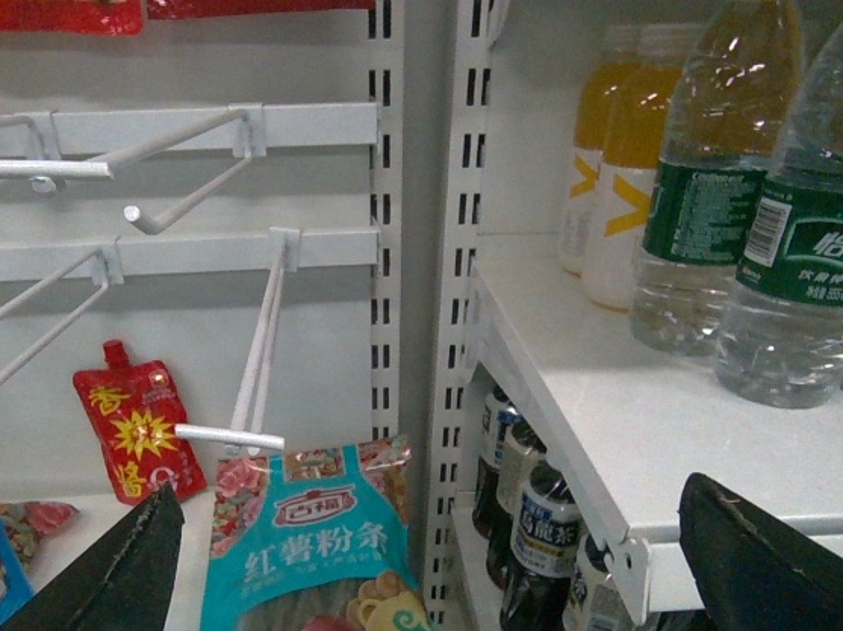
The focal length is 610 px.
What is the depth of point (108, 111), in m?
0.452
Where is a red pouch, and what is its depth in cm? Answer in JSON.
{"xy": [136, 439], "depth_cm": 58.9}
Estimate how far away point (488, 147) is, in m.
0.510
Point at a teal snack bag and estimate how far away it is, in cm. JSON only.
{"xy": [330, 607], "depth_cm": 44.8}
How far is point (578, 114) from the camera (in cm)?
47.2
